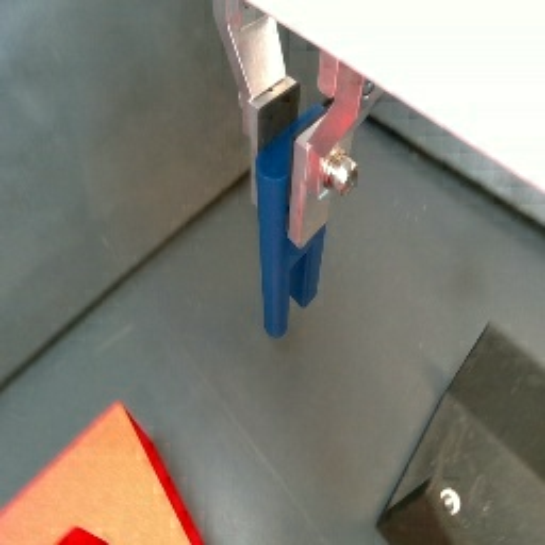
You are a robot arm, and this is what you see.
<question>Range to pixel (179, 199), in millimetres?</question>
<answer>Around 273 mm.</answer>
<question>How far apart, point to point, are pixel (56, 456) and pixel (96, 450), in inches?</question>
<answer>About 2.8 in apart.</answer>
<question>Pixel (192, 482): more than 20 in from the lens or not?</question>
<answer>No</answer>
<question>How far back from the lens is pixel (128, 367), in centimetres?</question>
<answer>Around 22.8 cm.</answer>
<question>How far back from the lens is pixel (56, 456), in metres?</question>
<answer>The camera is 0.203 m from pixel (56, 456).</answer>
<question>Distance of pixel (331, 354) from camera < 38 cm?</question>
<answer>Yes</answer>
